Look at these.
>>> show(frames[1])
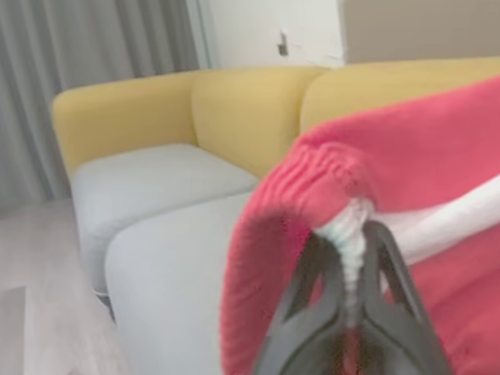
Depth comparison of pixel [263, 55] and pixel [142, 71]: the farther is pixel [142, 71].
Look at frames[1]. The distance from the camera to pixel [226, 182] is 5.6 ft.
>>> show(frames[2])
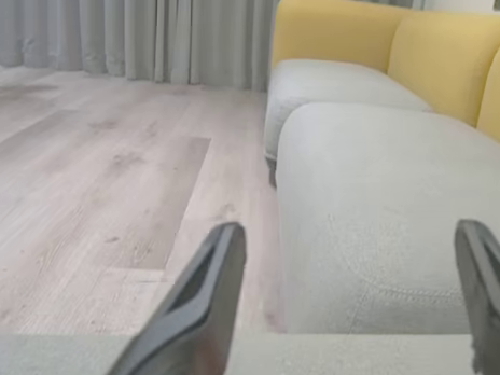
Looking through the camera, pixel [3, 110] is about 8.2 ft away.
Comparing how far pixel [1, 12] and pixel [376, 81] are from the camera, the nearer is pixel [376, 81].
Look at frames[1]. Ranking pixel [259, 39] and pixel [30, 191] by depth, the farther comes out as pixel [30, 191].
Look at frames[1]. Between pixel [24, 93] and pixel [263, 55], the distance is 5.1 ft.
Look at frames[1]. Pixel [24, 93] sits 10.8 ft from the camera.
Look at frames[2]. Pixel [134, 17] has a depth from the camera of 11.5 ft.
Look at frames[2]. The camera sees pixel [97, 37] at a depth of 11.7 ft.
